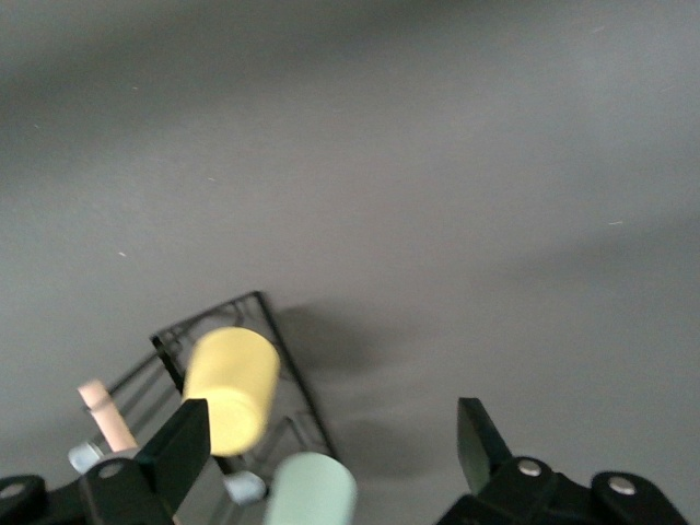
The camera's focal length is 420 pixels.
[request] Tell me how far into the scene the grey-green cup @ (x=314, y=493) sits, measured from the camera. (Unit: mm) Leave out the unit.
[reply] 351
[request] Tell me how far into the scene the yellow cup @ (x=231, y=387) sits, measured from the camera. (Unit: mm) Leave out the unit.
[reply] 303
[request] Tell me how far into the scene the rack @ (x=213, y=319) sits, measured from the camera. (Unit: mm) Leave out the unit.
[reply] 452
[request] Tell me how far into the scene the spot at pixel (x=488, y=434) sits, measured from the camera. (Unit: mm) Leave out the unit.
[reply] 122
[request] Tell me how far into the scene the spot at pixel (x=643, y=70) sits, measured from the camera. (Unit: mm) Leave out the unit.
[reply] 364
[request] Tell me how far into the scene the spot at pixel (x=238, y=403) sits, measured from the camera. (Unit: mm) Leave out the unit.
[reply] 302
